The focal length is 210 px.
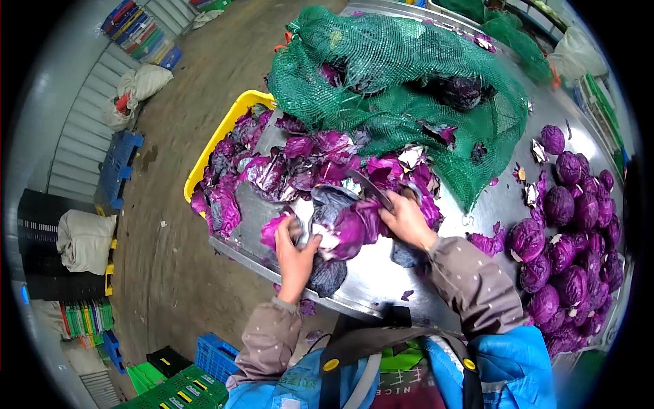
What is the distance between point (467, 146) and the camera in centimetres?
41.3

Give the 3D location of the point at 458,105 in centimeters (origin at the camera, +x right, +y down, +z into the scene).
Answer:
(33.9, -25.5, 38.4)

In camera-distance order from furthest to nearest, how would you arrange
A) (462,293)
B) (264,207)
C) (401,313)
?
(264,207)
(401,313)
(462,293)

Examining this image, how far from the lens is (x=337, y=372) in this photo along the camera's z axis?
20.5 cm

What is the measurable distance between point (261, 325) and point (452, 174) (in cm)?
47.4

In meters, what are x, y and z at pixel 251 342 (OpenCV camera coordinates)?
(-0.117, 0.226, 0.287)

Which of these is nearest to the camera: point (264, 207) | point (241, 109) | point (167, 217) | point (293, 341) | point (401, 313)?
point (293, 341)

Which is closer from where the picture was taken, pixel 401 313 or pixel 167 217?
pixel 401 313

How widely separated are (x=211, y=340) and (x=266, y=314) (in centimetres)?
142.1

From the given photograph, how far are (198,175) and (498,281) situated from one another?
3.512ft

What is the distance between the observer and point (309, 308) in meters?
1.22

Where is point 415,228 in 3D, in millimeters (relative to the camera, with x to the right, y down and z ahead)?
(158, 32, 323)

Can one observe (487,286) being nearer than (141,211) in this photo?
Yes

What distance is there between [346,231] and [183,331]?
196.0 centimetres

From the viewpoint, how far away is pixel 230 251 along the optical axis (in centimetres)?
46.5

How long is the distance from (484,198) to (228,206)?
0.65 metres

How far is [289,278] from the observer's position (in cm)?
33.6

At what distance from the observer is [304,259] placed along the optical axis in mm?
347

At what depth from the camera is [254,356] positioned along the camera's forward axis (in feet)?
0.89

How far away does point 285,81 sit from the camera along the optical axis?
0.37 meters

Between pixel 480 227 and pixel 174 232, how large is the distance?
2003 mm

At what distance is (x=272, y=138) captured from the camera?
0.52 m
